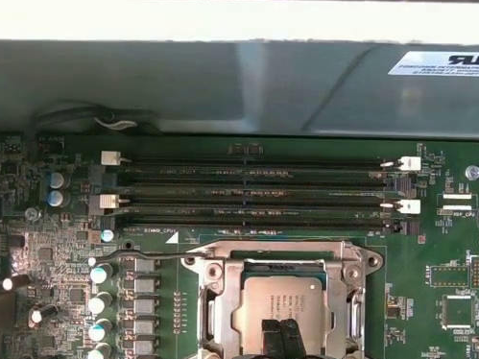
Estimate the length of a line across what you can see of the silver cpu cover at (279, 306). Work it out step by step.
Actual size ~ 8.2 cm
Edge pixels: (198, 304), (363, 309)
Size in pixels = sqrt((363 - 198)**2 + (309 - 304)**2) = 165 px
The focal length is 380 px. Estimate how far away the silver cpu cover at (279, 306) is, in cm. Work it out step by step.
Depth = focal length * actual size / size in pixels = 380 * 8.2 / 165 = 18.9 cm
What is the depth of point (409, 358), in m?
0.20
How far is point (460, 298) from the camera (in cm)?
19.6
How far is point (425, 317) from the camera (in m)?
0.20
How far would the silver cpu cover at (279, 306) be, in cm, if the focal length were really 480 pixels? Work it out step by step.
Depth = focal length * actual size / size in pixels = 480 * 8.2 / 165 = 23.9 cm
